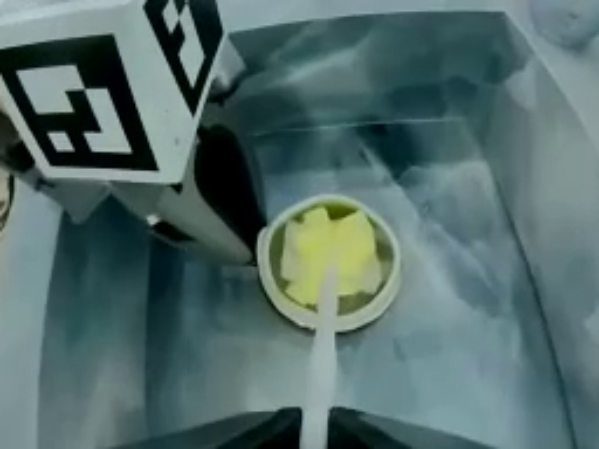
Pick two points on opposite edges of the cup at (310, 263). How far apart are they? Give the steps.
True size ~ 9.5 cm
Edge pixels: (256, 263), (401, 263)
Apparent size = 401 - 256 = 145 px
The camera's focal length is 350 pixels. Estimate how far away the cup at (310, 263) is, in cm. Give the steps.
Depth = focal length * true size / apparent size = 350 * 9.5 / 145 = 22.9 cm
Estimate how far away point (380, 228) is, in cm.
24.3
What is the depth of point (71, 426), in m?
0.16
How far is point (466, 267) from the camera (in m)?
0.30
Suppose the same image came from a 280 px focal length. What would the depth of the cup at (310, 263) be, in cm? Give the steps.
Depth = focal length * true size / apparent size = 280 * 9.5 / 145 = 18.3 cm
